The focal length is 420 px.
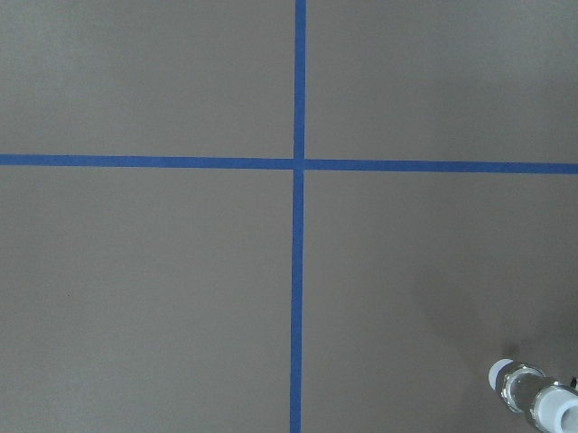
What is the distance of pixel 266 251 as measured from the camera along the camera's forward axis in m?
0.388

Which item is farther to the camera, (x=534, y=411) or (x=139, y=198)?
(x=139, y=198)

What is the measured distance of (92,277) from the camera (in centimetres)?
38.5

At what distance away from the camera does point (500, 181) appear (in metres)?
0.393

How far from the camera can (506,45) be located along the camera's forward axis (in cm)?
39.6

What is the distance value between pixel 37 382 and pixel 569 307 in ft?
1.632

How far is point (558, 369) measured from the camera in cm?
39.0

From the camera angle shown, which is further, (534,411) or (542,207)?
(542,207)

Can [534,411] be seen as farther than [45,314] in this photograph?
No

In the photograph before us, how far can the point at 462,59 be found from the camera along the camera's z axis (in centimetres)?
39.5

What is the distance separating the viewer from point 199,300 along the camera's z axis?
38.6 centimetres

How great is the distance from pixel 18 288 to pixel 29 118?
157mm

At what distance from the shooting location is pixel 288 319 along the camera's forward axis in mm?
387

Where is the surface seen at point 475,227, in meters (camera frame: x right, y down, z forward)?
(0.174, 0.009, 0.392)

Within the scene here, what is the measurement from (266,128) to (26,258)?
0.251 meters

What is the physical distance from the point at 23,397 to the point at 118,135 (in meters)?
0.256

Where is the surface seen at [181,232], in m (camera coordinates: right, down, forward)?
(-0.099, 0.013, 0.387)

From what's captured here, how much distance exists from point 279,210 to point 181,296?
119mm

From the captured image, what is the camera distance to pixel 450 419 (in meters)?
0.387

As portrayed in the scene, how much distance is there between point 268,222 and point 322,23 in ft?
0.634

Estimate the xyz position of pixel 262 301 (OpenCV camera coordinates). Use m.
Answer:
(-0.025, 0.077, 0.387)
